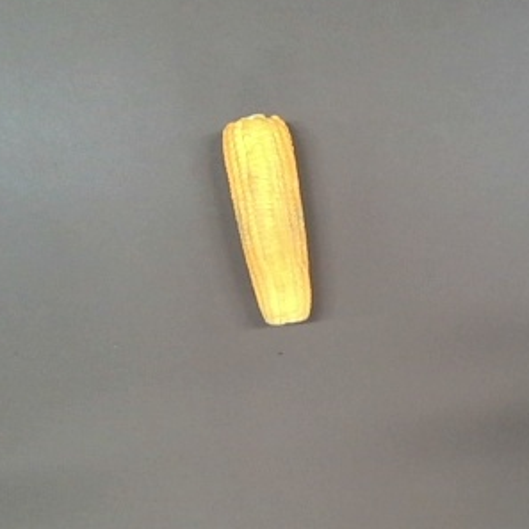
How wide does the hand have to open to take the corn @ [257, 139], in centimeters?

4.9 cm

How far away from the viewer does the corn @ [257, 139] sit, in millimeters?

490 mm

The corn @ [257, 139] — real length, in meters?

0.152 m

